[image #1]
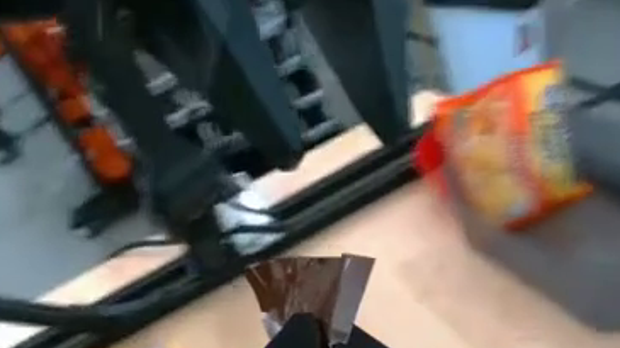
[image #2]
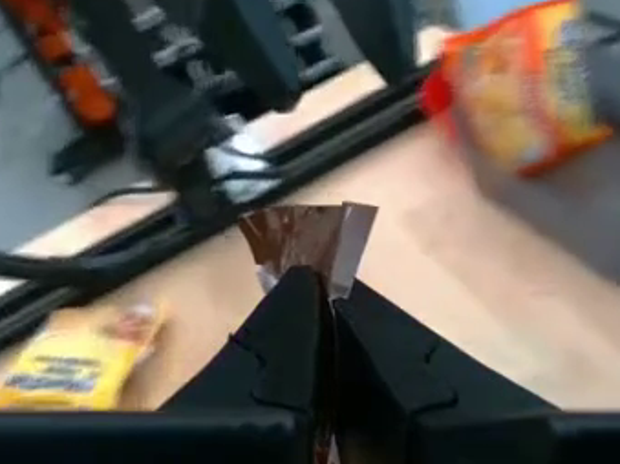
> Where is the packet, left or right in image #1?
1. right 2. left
1
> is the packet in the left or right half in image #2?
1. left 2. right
2
